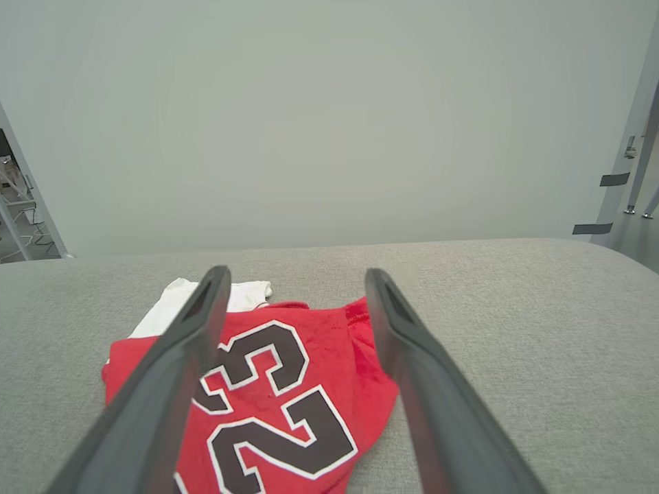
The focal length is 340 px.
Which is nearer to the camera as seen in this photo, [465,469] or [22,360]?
[465,469]

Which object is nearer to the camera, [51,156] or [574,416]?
[574,416]

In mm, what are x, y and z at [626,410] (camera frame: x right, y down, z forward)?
(201, 111, 246)

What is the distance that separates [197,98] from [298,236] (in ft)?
1.090

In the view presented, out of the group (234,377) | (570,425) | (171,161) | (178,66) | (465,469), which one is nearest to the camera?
(465,469)

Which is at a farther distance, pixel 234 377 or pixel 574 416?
pixel 574 416

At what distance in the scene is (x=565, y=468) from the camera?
21.1cm

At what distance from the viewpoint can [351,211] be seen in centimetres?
68.7

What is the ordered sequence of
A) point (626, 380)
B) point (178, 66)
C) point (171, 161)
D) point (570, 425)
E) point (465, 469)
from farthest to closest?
point (171, 161)
point (178, 66)
point (626, 380)
point (570, 425)
point (465, 469)

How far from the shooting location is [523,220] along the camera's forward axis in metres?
0.678

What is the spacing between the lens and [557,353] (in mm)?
293

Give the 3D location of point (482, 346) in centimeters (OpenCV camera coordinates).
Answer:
(12.6, 8.4, 29.8)

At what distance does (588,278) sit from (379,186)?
0.354 m

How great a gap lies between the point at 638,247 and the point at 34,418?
166.2 cm

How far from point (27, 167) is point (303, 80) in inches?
26.02

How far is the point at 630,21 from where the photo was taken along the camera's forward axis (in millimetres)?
517

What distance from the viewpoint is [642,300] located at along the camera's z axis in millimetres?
362

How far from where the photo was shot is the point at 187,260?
468mm

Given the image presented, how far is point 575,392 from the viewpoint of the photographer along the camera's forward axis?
0.851ft

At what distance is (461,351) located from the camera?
0.294 meters

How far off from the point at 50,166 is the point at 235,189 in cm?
43.7

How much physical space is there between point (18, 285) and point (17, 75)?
47.3 centimetres

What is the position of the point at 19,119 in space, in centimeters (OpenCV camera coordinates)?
(-66.2, -27.6, 62.7)
